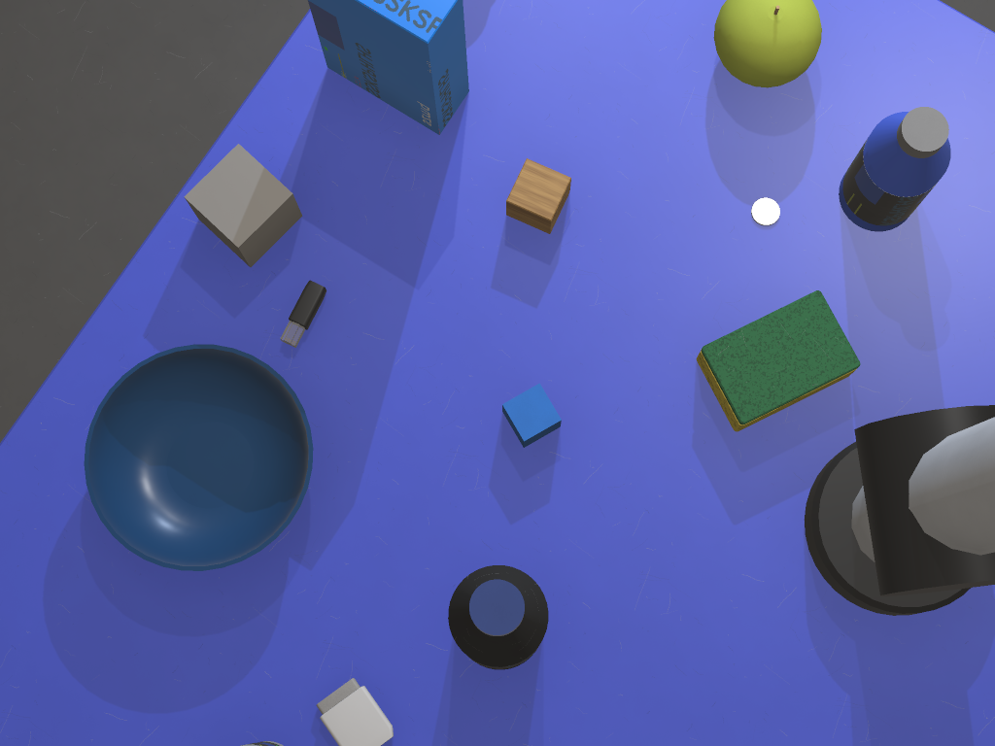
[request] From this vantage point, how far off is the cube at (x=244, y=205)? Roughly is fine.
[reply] Its depth is about 110 centimeters.
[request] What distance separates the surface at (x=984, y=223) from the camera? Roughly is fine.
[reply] Maybe 115 centimeters.
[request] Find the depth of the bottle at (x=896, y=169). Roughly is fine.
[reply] Roughly 104 centimeters from the viewpoint.
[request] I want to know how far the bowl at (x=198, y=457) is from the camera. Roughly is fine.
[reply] It's about 111 centimeters away.
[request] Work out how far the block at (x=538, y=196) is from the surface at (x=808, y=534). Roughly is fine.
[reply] Looks like 30 centimeters.
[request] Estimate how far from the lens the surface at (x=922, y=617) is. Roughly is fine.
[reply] The camera is 109 centimeters from the surface at (x=922, y=617).
